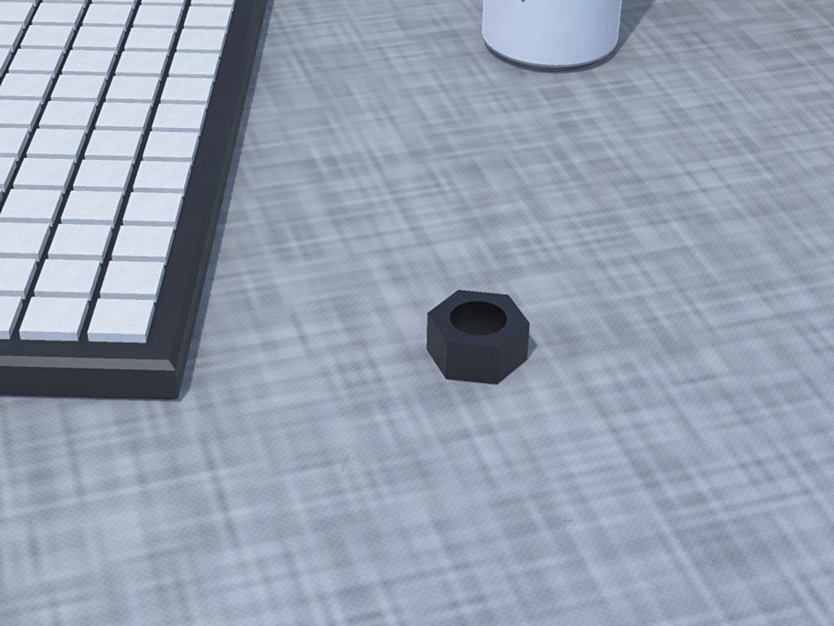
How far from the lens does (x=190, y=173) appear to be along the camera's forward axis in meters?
0.514

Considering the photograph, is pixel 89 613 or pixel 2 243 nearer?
pixel 89 613

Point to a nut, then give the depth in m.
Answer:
(477,337), 0.447 m

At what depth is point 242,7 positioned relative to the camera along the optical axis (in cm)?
61.2

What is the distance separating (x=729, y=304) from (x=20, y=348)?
0.691 ft

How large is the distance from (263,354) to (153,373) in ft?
0.124

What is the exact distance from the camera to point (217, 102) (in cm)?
55.2

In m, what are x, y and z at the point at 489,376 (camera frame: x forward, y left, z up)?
(0.449, -0.020, -0.018)

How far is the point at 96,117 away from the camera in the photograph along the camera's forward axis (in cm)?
54.2

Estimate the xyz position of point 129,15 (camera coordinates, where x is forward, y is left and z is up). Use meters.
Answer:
(0.601, 0.109, 0.113)

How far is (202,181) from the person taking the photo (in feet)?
1.673

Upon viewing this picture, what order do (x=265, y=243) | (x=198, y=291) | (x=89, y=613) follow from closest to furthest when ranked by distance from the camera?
(x=89, y=613) → (x=198, y=291) → (x=265, y=243)

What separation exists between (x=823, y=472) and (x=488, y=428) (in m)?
0.090

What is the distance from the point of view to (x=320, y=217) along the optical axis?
1.705ft

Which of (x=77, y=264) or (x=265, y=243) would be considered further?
(x=265, y=243)

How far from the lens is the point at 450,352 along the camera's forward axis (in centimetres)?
44.6

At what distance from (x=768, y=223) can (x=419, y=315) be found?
0.127 m

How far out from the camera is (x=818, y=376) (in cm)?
45.6
